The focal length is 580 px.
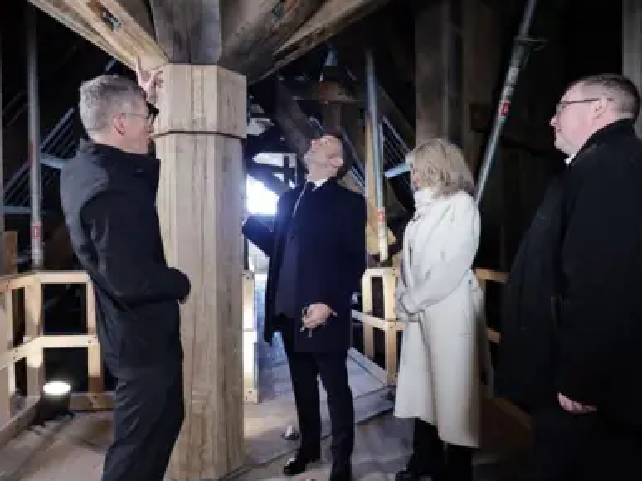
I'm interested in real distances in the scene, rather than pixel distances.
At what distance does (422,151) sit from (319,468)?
1.50 m

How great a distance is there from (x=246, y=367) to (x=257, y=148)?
381cm

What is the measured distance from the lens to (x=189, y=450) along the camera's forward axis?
2453mm

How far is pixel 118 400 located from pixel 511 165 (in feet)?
10.6

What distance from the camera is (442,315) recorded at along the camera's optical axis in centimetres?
218

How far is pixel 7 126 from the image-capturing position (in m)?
5.47

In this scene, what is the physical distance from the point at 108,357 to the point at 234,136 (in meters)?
1.08

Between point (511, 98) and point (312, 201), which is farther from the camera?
point (511, 98)

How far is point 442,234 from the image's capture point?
84.9 inches

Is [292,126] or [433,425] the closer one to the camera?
[433,425]

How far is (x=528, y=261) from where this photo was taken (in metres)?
1.60

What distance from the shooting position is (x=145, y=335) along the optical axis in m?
1.75

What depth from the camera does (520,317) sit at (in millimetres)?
1623

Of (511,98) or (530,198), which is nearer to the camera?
(511,98)

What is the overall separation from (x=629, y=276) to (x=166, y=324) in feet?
4.20

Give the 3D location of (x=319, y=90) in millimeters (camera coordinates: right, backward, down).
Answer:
(-15, -5263, -1365)

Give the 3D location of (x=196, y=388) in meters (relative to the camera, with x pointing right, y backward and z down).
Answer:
(-0.51, -2.43, 0.61)

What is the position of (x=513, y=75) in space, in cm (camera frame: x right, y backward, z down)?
(115, -346, -99)

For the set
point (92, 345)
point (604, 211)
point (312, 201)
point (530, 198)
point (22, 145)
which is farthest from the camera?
point (22, 145)

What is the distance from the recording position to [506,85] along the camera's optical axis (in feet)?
11.5

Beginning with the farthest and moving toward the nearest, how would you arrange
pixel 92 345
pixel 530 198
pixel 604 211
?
pixel 530 198 → pixel 92 345 → pixel 604 211

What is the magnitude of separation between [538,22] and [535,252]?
3354mm

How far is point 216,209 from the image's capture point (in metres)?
2.40
